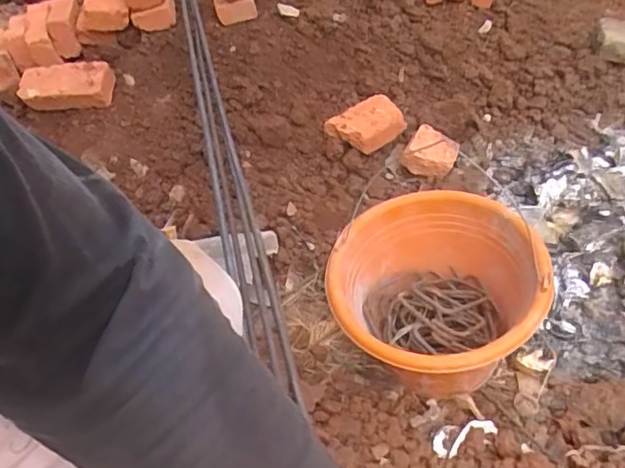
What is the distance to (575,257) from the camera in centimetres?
78.6

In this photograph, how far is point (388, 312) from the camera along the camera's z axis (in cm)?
72.9

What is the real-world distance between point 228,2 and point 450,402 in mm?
820

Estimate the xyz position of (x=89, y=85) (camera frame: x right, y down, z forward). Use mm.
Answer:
(-399, -269, 1017)

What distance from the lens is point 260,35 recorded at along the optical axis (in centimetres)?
102.1

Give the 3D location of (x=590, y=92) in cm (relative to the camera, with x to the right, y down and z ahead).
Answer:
(50.9, -25.8, 97.1)

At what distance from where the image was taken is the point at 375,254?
0.730m

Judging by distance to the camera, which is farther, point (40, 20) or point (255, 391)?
point (40, 20)

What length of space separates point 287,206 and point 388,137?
0.650 ft

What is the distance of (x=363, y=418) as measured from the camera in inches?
25.92

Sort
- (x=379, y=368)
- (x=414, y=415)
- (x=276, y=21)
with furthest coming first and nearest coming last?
(x=276, y=21), (x=379, y=368), (x=414, y=415)

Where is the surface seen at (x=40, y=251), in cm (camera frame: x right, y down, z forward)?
(-11.2, 0.7, 24.0)

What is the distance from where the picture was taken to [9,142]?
240 millimetres

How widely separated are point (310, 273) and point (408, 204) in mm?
207

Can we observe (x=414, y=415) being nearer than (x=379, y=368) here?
Yes

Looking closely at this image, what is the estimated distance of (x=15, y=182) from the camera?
0.774 feet

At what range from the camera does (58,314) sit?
25.2cm

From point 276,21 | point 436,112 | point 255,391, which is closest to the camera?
point 255,391

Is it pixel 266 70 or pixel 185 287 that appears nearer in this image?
pixel 185 287

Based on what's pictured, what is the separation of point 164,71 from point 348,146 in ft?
1.307

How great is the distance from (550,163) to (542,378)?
340mm

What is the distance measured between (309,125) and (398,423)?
0.530 meters

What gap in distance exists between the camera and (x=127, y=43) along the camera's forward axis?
107.5 cm
